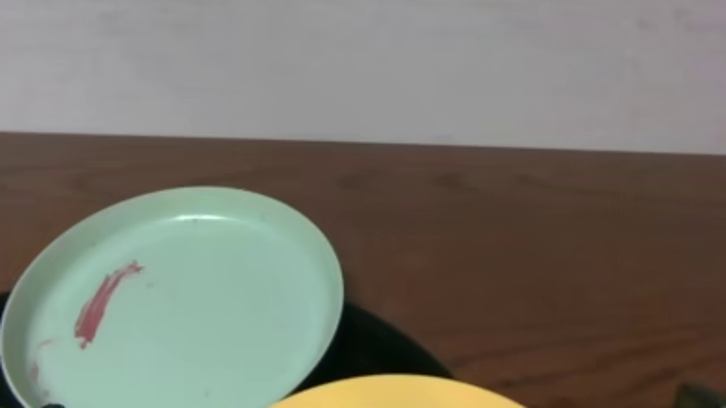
For this image, determine the depth of the surface at x=513, y=357. Measure in inches. Number only.
Answer:
13.9
Give the pixel coordinates of a pale wall.
Answer:
x=361, y=8
